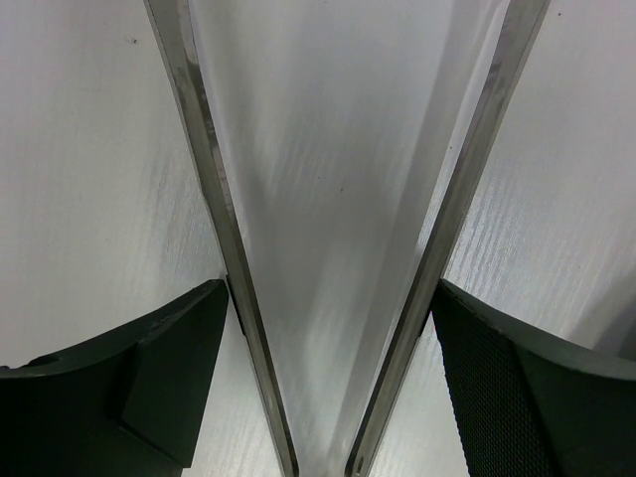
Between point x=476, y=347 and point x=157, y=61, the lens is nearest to point x=476, y=347.
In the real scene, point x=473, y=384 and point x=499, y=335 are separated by 2.4 centimetres, point to point.
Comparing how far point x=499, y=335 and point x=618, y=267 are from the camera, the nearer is point x=499, y=335.
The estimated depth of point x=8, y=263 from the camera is 14.7 centimetres.
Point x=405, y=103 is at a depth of 13.3 centimetres.
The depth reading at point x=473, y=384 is 10.7 centimetres.
